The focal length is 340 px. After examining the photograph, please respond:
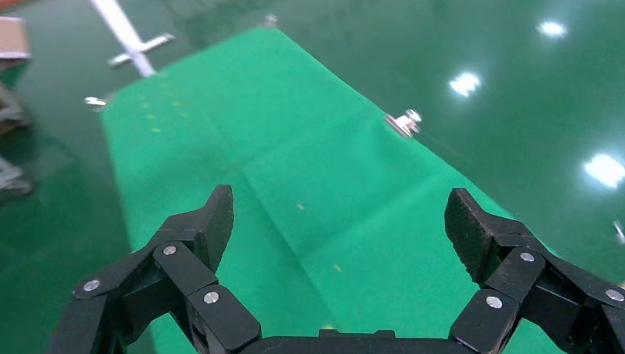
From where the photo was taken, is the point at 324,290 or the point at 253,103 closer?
the point at 324,290

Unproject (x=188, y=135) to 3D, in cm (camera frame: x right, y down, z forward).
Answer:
(-28.9, -9.6, 78.9)

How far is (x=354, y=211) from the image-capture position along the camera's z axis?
0.59 meters

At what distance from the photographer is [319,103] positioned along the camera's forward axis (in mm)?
751

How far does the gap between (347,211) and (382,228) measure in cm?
6.9

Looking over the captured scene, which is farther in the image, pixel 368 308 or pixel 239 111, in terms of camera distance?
pixel 239 111

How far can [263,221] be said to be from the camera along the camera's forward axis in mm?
628

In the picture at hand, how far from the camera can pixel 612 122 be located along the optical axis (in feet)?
1.77

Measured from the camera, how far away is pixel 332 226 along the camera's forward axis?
1.918 ft

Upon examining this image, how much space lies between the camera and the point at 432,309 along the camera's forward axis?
47.4 centimetres

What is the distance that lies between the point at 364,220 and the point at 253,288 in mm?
217

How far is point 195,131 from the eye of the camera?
79.3cm

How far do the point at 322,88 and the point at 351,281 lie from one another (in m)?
0.45

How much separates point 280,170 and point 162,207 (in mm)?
254

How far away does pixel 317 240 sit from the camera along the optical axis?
0.58 m

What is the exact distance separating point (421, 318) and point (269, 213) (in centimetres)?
31.3

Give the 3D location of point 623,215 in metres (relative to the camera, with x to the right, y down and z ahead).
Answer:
(0.435, 0.054, 0.457)

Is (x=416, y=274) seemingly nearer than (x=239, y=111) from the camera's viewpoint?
Yes

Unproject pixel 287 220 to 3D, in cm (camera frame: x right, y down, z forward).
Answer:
(-4.4, 7.9, 61.3)

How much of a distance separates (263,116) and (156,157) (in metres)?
0.26

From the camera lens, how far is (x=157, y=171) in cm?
74.5
